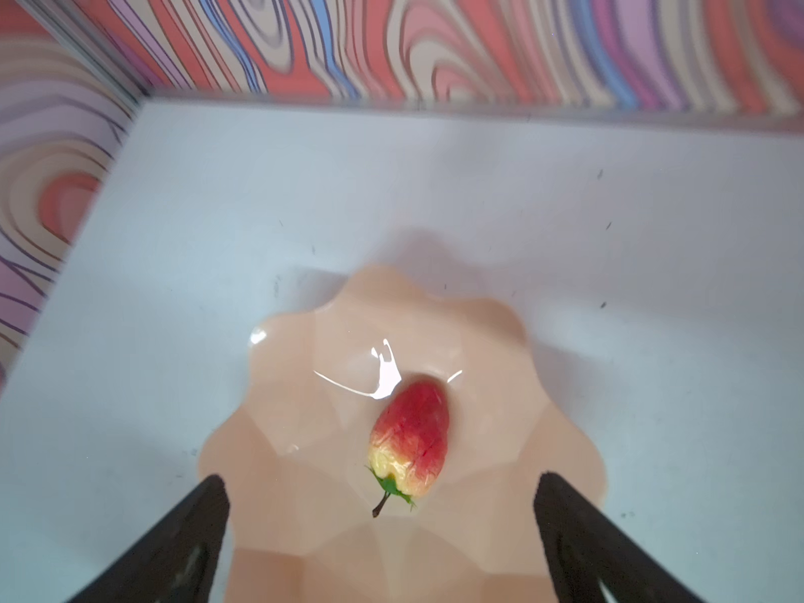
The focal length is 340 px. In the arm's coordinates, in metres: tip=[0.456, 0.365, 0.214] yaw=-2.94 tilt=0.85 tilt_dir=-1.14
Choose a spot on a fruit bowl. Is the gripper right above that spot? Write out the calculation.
Fruit bowl: at (330, 359)
Where the gripper would land: (432, 457)
Gap right in the image ≈ -0.085 m
Gap up in the image ≈ 0.072 m
Image right, in the arm's axes = (cos(yaw), sin(yaw)) = (cos(-2.94), sin(-2.94)) = (-0.980, -0.200)
Image up, in the arm's axes = (-sin(yaw), cos(yaw)) = (0.200, -0.980)
Move = gap right × image right + gap up × image up = -0.085 × (-0.980, -0.200) + 0.072 × (0.200, -0.980) = (0.098, -0.054) m
New position = tip + move = (0.456, 0.365) + (0.098, -0.054) = (0.554, 0.311) m
Distance to move = √(0.098² + (-0.054)²) = 0.112 m
Lined up (within 0.02 m)? 0.112 ≥ 0.02, so no
